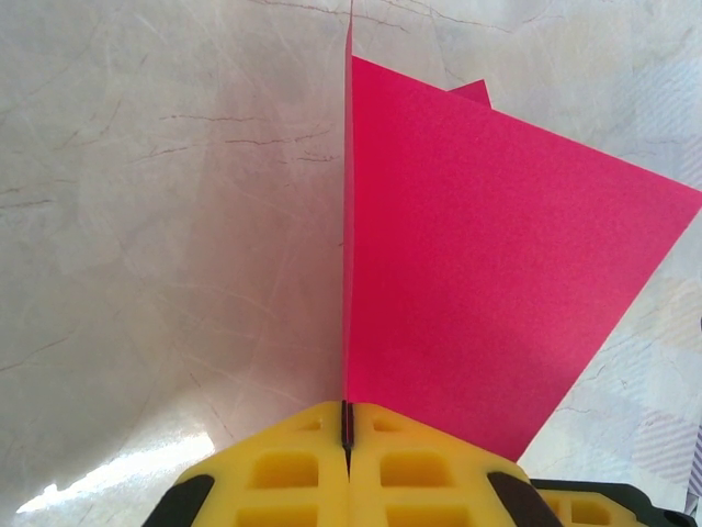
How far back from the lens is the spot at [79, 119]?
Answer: 3.1 inches
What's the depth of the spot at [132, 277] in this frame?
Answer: 3.5 inches
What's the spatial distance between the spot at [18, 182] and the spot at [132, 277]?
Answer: 1.0 inches
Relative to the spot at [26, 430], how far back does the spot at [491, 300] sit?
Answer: 1.7 inches
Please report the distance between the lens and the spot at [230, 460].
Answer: 2.7 inches
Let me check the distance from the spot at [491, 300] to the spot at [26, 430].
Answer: 4.5 inches
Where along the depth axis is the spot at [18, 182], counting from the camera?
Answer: 3.0 inches
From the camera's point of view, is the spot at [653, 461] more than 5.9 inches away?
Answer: yes
